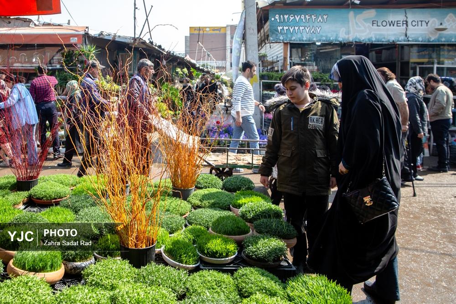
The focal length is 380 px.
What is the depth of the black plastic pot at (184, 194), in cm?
434.0
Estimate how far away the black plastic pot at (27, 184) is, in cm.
416.4
